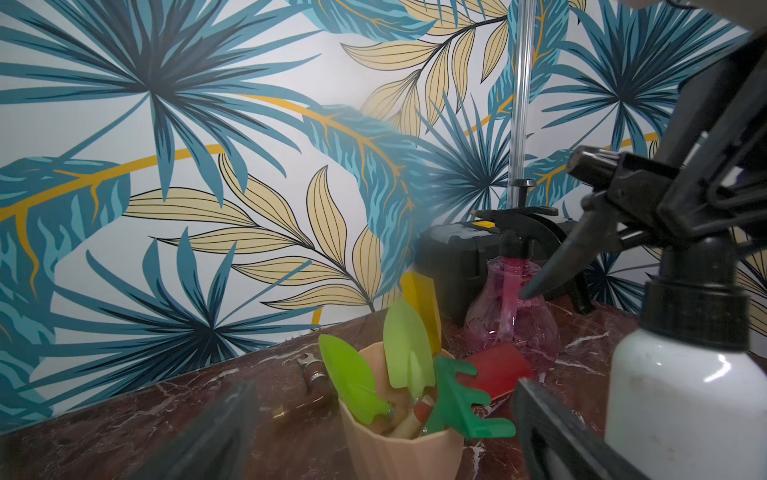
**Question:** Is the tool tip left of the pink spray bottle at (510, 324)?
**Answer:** Yes.

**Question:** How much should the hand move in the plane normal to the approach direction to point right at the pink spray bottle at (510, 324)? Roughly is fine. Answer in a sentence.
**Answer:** The gripper should go 208mm right and 226mm down.

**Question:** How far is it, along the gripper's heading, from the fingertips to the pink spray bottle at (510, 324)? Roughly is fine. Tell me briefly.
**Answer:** The pink spray bottle at (510, 324): 268mm.

